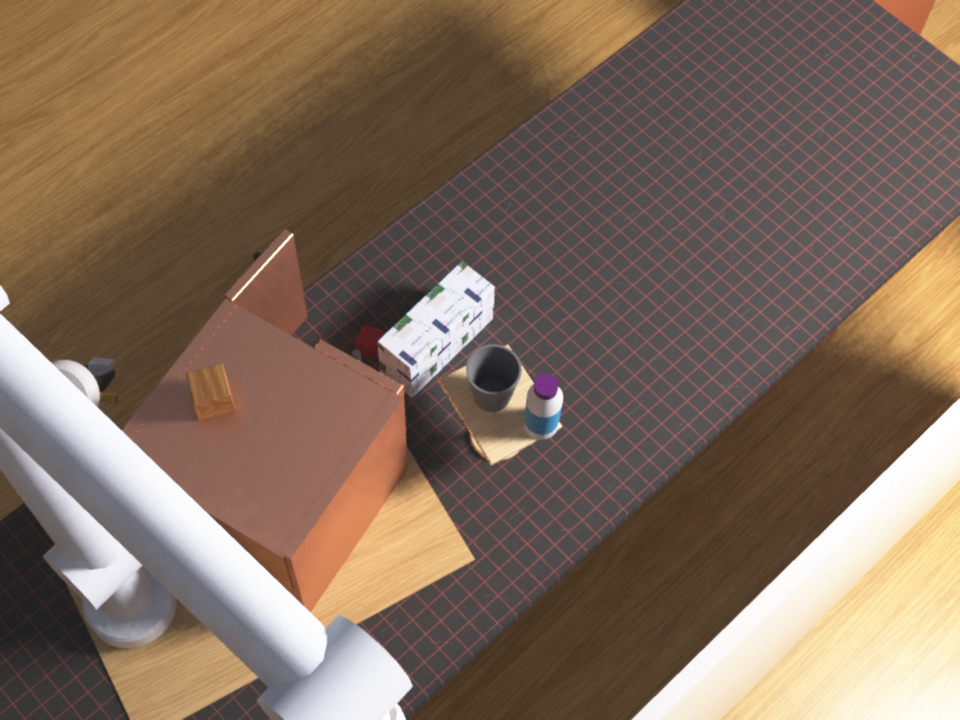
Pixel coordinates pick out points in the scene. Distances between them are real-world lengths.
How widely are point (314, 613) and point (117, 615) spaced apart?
247 millimetres

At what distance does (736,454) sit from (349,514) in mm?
1175

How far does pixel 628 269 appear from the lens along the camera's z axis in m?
2.126

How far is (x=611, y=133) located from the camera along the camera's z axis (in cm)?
223.5

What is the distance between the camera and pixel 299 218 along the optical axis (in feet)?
9.873

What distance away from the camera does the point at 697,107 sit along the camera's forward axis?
2261 mm

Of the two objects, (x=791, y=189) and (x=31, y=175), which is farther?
(x=31, y=175)

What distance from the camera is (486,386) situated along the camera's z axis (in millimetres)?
1909

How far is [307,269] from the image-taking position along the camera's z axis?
295.5cm

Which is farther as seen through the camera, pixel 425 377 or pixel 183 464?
pixel 425 377

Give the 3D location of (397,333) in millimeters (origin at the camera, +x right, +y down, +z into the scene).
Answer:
(-111, -36, 1965)

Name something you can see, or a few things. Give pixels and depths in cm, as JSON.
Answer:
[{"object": "cube", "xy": [369, 341], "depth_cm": 202.8}]

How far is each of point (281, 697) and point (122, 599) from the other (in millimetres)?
654

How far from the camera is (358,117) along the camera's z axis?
123.14 inches

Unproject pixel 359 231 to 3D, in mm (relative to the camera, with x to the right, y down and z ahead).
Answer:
(-248, -264, 2998)

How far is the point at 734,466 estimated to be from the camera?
277.9cm

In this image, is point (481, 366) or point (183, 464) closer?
point (183, 464)

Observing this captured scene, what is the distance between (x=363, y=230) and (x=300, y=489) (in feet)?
4.432
